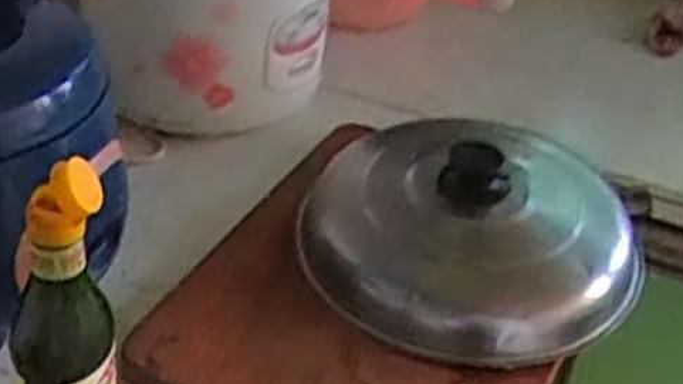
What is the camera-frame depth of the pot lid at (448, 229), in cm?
81.2
